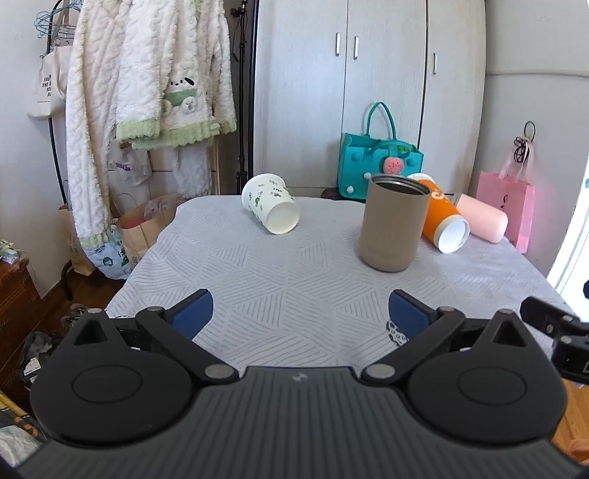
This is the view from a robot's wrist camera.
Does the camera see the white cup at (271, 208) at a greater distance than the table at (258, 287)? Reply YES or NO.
YES
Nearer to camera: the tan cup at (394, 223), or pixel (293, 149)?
the tan cup at (394, 223)
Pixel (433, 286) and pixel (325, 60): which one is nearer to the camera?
pixel (433, 286)
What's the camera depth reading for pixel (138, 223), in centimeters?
96.8 cm
